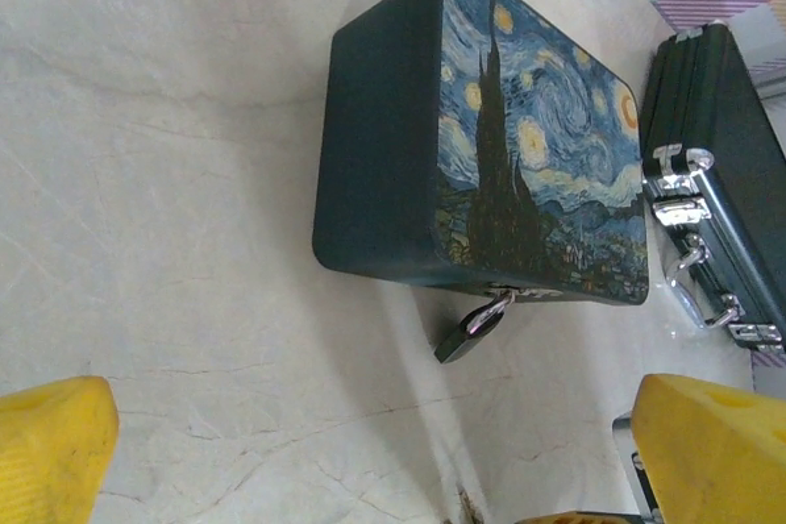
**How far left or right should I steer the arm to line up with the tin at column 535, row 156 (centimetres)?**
Right 7.1 cm.

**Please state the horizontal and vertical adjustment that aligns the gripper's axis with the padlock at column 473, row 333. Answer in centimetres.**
Right 5.0 cm; down 9.1 cm.

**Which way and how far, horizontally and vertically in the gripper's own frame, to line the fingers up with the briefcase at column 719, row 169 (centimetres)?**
Right 28.7 cm; down 8.2 cm.

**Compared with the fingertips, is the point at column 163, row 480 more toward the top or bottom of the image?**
Bottom.

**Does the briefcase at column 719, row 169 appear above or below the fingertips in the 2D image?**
Above.

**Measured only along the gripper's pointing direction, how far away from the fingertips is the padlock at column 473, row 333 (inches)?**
Approximately 5.1 in.

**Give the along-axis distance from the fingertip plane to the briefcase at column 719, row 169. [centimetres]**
Approximately 32.3 cm.

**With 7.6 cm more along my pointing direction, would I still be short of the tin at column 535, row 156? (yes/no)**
Yes.

